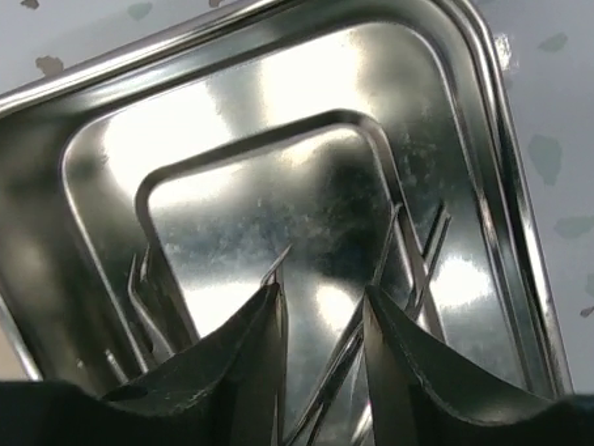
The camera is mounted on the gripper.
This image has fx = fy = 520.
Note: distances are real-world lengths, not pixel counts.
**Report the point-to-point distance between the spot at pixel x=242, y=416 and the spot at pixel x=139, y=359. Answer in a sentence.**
The actual distance between the spot at pixel x=242, y=416 and the spot at pixel x=139, y=359 is close to 13.1 cm.

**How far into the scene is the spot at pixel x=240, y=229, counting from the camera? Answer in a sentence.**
From the viewpoint of this photo, the spot at pixel x=240, y=229 is 18.7 cm away.

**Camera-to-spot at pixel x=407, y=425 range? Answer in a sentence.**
Seen from the camera, the spot at pixel x=407, y=425 lies at a depth of 7.6 cm.

